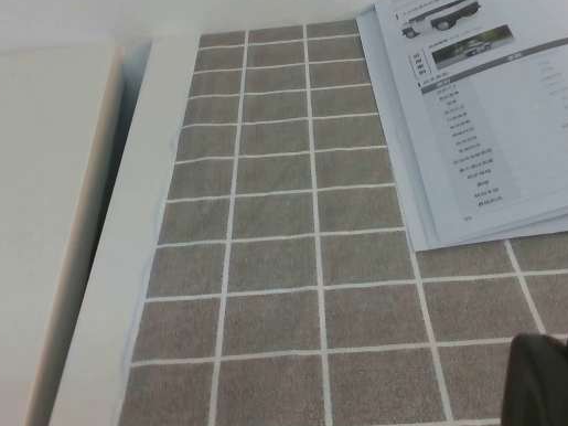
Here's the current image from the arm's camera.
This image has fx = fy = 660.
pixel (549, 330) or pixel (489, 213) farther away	Pixel (489, 213)
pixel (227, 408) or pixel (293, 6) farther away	Pixel (293, 6)
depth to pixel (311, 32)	21.9 inches
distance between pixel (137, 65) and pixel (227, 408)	14.6 inches
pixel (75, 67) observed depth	22.5 inches
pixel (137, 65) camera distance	22.8 inches
